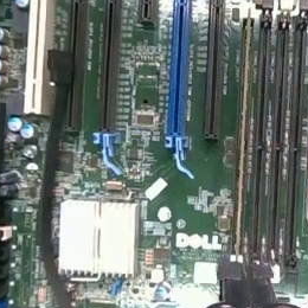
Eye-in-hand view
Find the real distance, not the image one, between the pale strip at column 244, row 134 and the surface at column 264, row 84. 0.031 m
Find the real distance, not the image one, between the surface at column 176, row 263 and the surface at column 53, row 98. 0.121 m
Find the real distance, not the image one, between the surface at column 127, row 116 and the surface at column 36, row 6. 0.081 m
